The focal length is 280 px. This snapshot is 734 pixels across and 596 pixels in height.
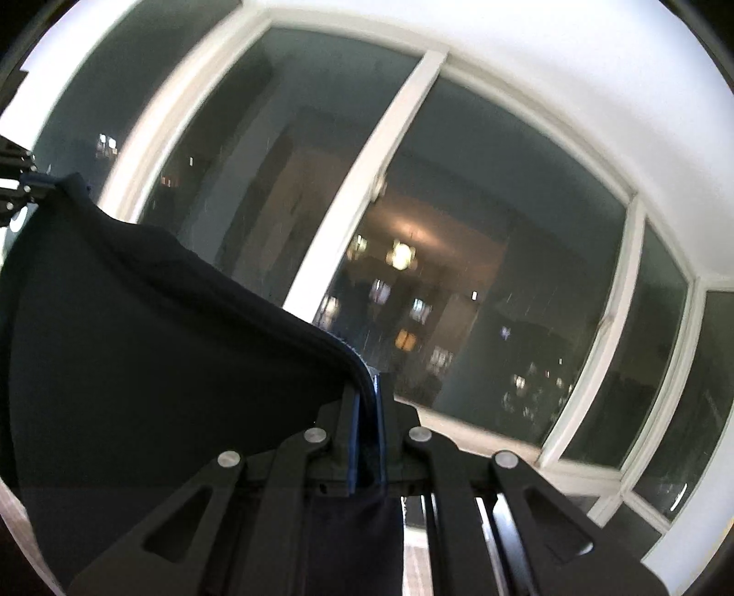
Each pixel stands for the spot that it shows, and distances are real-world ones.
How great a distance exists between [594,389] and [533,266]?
34.8cm

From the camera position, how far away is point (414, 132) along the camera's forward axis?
0.484 meters

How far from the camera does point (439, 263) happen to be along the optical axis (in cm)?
54.2

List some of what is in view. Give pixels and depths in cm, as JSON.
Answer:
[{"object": "garment", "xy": [161, 344], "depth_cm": 11.8}]

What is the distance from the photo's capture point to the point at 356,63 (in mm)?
473

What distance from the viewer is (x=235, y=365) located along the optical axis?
0.120 m

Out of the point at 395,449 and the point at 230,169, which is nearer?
the point at 395,449

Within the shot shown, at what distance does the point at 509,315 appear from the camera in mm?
562

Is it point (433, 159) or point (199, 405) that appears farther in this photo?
point (433, 159)

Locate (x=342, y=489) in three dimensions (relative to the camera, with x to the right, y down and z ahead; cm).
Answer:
(-0.7, 4.9, 6.5)

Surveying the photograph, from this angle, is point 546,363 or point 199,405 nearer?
point 199,405

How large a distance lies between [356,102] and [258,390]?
60.1 centimetres

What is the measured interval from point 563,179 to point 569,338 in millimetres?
376

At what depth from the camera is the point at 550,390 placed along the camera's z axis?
56.2cm

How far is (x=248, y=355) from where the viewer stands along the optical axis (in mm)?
122

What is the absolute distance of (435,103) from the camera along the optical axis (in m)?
0.472

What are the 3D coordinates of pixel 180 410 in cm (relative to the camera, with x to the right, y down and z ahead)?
(-9.4, 5.2, 11.3)

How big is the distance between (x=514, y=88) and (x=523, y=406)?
760mm
